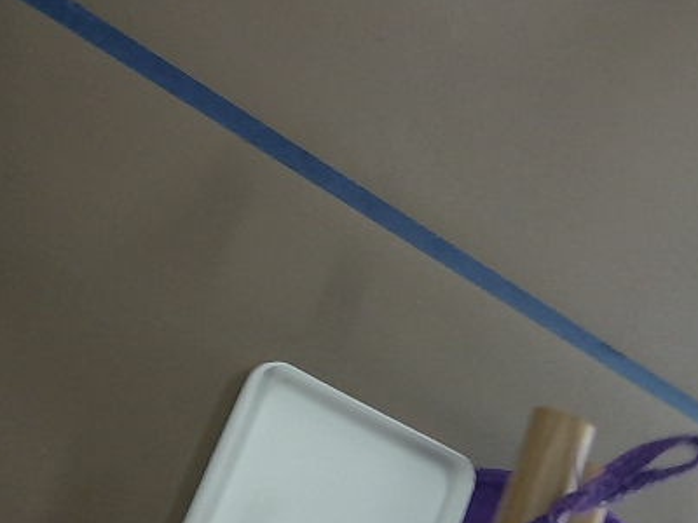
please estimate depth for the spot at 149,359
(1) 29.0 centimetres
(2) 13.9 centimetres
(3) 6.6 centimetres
1
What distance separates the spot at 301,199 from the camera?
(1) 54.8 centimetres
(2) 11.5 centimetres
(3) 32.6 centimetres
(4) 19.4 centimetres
3
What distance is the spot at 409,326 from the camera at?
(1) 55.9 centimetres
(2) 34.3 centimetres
2
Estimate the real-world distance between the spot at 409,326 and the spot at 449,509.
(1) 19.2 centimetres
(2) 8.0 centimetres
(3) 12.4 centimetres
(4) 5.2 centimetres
2
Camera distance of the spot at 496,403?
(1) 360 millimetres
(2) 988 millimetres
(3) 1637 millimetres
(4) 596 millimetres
1
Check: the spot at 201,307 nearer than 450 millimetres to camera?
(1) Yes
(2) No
1
